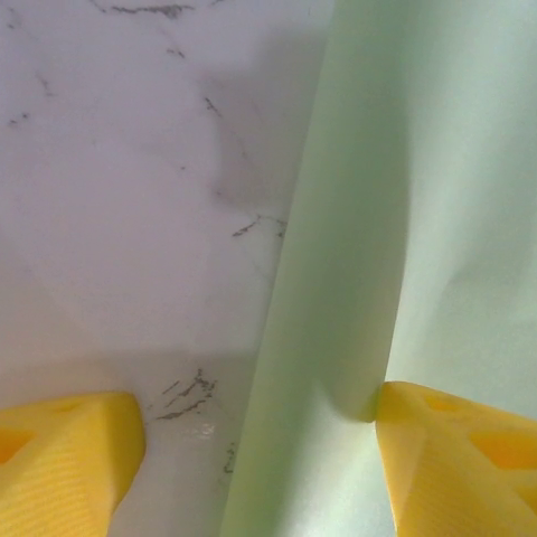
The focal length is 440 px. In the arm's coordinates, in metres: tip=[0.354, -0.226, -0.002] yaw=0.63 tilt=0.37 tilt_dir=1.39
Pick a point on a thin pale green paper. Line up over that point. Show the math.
Thin pale green paper: at (454, 162)
Spot straight below the gripper: (250, 403)
Gap right in the picture ≈ 0.041 m
Gap up in the picture ≈ 0.051 m
Picture right, in the arm's axes = (cos(yaw), sin(yaw)) = (cos(0.63), sin(0.63)) = (0.808, 0.589)
Picture up, in the arm's axes = (-sin(yaw), cos(yaw)) = (-0.589, 0.808)
Move = gap right * picture right + gap up * picture up = 0.041 * (0.808, 0.589) + 0.051 * (-0.589, 0.808) = (0.003, 0.065) m
New position = tip + move = (0.354, -0.226) + (0.003, 0.065) = (0.357, -0.161) m
Distance to move = sqrt(0.003^2 + 0.065^2) = 0.065 m
Already lined up (within 0.02 m)? 0.065 >= 0.02, so no
